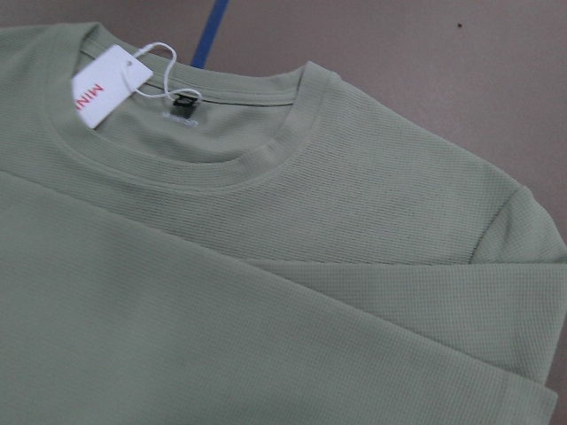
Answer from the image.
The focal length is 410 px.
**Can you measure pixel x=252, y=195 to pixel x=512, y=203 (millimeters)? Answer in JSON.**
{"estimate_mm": 175}

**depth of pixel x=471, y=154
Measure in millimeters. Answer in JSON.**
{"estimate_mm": 285}

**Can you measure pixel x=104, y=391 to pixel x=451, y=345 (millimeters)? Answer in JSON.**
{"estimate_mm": 203}

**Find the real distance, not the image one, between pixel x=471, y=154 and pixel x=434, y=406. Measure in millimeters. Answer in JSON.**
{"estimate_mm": 166}

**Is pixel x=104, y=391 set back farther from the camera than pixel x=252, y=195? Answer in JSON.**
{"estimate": false}

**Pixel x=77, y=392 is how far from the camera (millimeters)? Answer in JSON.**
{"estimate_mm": 227}

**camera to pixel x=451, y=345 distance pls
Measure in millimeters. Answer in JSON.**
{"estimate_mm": 246}

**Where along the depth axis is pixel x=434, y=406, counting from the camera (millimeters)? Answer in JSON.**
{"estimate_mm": 234}

